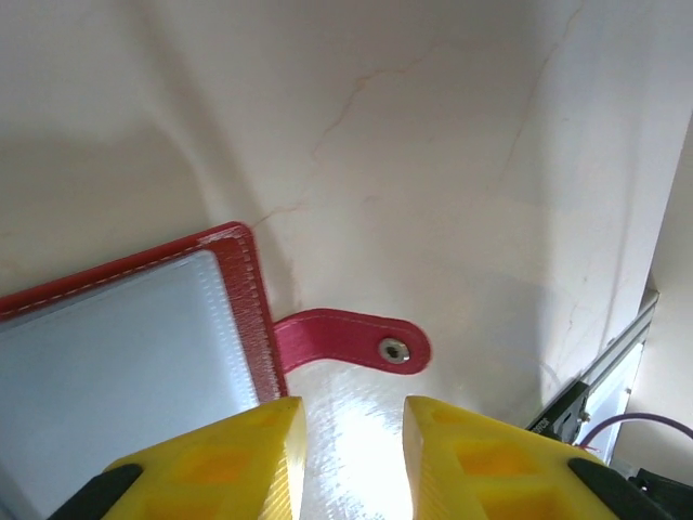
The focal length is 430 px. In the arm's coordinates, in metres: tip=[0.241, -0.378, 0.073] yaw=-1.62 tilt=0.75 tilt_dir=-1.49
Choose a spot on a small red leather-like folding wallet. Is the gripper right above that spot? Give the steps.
Small red leather-like folding wallet: pixel (145, 347)
Where the gripper would land: (249, 339)
Offset right in the image ≈ -0.028 m
Offset up in the image ≈ 0.010 m
Image right, in the arm's axes = (cos(yaw), sin(yaw)) = (cos(-1.62), sin(-1.62)) = (-0.049, -0.999)
Image up, in the arm's axes = (-sin(yaw), cos(yaw)) = (0.999, -0.049)
Move = offset right * image right + offset up * image up = -0.028 * (-0.049, -0.999) + 0.010 * (0.999, -0.049) = (0.011, 0.027) m
Target = tip + move = (0.241, -0.378) + (0.011, 0.027) = (0.252, -0.351) m
Length of the move = sqrt(0.011^2 + 0.027^2) = 0.029 m
Lined up (within 0.02 m)? 0.029 >= 0.02, so no
